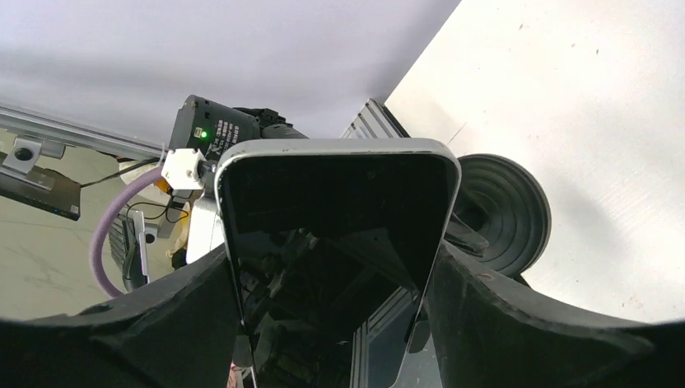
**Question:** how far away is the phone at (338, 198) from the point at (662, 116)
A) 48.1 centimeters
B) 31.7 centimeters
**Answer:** A)

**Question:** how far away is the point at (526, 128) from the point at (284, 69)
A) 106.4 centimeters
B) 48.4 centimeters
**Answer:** B)

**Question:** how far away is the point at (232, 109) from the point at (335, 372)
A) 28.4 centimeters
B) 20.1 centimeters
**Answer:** B)

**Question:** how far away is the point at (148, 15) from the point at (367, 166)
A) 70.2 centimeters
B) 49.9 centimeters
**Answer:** A)

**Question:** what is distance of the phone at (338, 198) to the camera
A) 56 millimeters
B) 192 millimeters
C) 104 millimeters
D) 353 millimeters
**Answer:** C)

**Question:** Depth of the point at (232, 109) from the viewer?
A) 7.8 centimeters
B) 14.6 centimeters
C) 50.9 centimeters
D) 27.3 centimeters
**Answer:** D)

